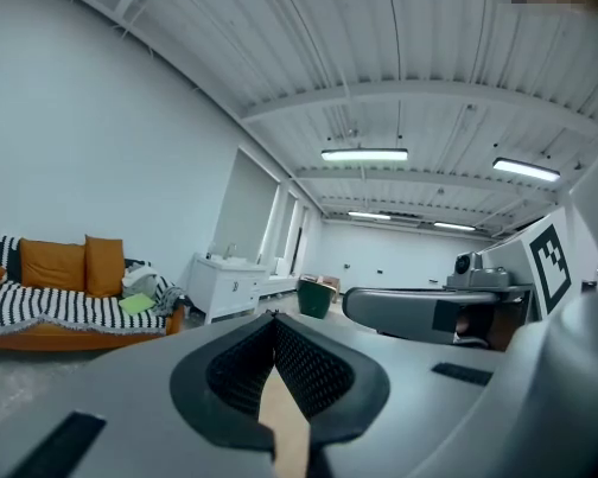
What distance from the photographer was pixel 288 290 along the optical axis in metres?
4.809

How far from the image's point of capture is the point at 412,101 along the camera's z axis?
5.280ft

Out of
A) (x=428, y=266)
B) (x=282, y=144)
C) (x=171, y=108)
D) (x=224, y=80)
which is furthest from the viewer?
(x=428, y=266)

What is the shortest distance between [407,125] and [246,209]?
8.848ft

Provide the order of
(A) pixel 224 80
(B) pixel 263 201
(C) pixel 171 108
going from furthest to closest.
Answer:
(B) pixel 263 201
(A) pixel 224 80
(C) pixel 171 108

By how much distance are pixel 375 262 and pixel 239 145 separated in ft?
15.375

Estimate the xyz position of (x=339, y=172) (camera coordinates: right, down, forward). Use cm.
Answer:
(82.6, -129.0, 339.7)

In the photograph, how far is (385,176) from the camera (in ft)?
10.172

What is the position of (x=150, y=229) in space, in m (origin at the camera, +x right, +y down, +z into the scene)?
(-1.504, -0.074, 1.465)

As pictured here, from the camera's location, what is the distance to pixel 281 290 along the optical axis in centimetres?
446.8

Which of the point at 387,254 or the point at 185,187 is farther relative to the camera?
the point at 387,254

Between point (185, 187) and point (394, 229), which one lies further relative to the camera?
point (394, 229)

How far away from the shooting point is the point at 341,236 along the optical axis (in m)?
5.586

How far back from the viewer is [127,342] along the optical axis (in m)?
0.806

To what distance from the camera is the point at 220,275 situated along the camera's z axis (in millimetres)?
1842

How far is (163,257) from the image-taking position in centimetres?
162.9

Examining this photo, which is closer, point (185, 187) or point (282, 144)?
point (185, 187)

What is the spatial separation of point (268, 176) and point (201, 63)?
2.220 meters

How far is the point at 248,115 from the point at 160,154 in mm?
1309

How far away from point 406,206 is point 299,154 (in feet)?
9.982

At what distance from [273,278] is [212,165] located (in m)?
2.882

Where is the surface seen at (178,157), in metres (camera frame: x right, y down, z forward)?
(-1.338, -0.919, 1.624)

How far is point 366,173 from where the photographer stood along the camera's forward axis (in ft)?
10.563
